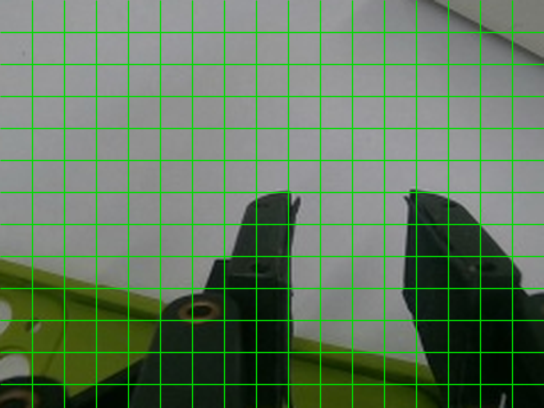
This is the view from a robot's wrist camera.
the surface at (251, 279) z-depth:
7.5 centimetres.
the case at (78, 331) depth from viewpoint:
14.3 centimetres.
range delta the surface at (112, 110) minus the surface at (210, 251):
3.0 centimetres.
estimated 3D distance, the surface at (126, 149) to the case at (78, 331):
6.5 centimetres.
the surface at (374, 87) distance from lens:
18.7 centimetres.
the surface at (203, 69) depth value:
19.5 centimetres.
